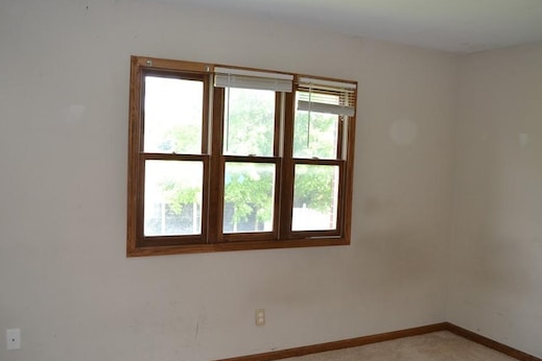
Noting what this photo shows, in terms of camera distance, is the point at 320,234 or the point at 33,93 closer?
the point at 33,93

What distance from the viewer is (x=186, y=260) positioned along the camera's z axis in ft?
10.5

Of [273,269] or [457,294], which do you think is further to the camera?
[457,294]

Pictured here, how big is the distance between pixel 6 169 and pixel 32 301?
784 mm

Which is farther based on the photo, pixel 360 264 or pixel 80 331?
pixel 360 264

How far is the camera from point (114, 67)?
2.96m

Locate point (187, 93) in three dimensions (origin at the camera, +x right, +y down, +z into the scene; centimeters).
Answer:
(-55, -57, 320)

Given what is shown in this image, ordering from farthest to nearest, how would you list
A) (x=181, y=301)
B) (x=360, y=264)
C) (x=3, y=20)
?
(x=360, y=264) > (x=181, y=301) > (x=3, y=20)

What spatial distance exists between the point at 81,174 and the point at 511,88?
3.23 metres

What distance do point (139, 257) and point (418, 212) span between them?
7.67 feet

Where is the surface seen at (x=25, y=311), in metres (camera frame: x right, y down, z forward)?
(-1.44, 0.77, 2.83)

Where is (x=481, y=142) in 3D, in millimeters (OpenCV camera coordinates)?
(1767, -318, 4048)

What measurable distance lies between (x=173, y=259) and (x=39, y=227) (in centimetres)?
83

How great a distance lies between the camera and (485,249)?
4.00m

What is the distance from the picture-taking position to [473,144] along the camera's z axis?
13.5ft

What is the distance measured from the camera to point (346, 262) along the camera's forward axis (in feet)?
12.4

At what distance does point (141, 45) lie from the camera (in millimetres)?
3015

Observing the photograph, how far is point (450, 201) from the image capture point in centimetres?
427

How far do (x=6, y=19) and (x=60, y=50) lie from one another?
0.30 metres

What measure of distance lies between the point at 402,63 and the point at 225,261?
2.13 metres

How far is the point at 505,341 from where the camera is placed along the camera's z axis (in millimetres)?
3809

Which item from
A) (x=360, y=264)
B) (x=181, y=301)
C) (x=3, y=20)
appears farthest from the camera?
(x=360, y=264)

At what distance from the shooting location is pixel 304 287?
3616 millimetres
